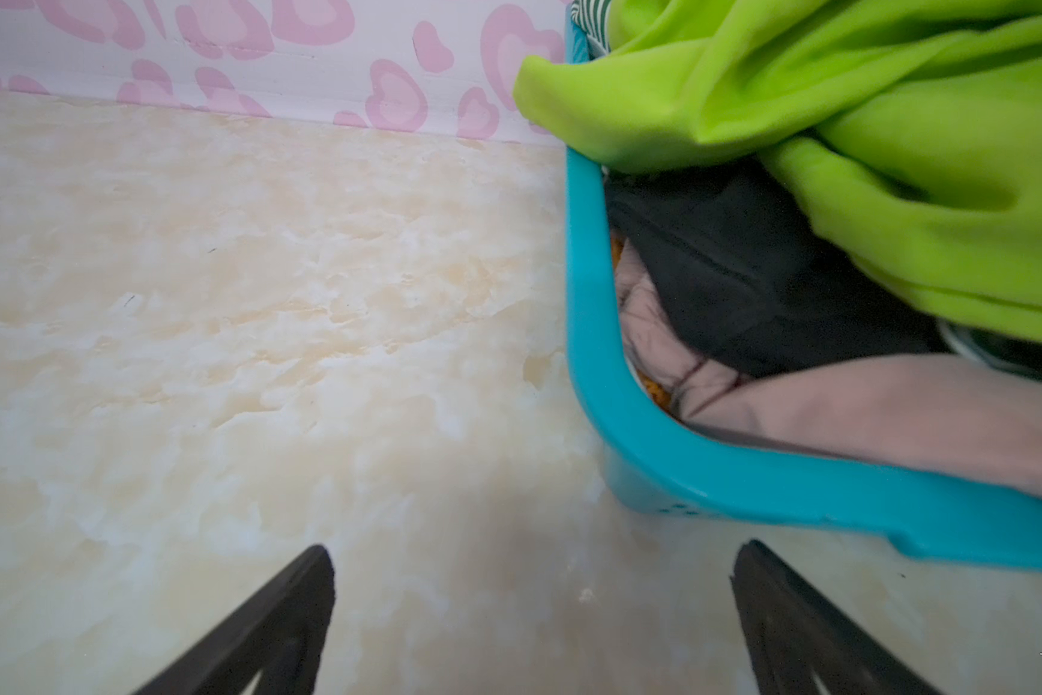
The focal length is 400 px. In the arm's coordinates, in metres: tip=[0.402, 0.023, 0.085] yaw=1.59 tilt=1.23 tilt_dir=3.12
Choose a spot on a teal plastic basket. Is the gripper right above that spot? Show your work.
Teal plastic basket: pixel (669, 471)
Spot straight below the gripper: (507, 630)
Error right in the image: about 0.024 m
Error up in the image: about 0.007 m
Image right, in the arm's axes = (cos(yaw), sin(yaw)) = (cos(1.59), sin(1.59)) = (-0.019, 1.000)
Image up, in the arm's axes = (-sin(yaw), cos(yaw)) = (-1.000, -0.019)
Move = error right * image right + error up * image up = 0.024 * (-0.019, 1.000) + 0.007 * (-1.000, -0.019) = (-0.007, 0.024) m
Goal = tip + move = (0.402, 0.023) + (-0.007, 0.024) = (0.395, 0.047) m
Distance to move = sqrt((-0.007)^2 + 0.024^2) = 0.025 m
Lined up (within 0.02 m)? 0.025 >= 0.02, so no
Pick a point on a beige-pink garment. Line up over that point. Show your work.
Beige-pink garment: pixel (937, 414)
Spot straight below the gripper: (507, 630)
Error right in the image: about 0.080 m
Error up in the image: about 0.016 m
Image right, in the arm's axes = (cos(yaw), sin(yaw)) = (cos(1.59), sin(1.59)) = (-0.019, 1.000)
Image up, in the arm's axes = (-sin(yaw), cos(yaw)) = (-1.000, -0.019)
Move = error right * image right + error up * image up = 0.080 * (-0.019, 1.000) + 0.016 * (-1.000, -0.019) = (-0.018, 0.080) m
Goal = tip + move = (0.402, 0.023) + (-0.018, 0.080) = (0.384, 0.103) m
Distance to move = sqrt((-0.018)^2 + 0.080^2) = 0.082 m
Lined up before moving (within 0.02 m)? 0.082 >= 0.02, so no
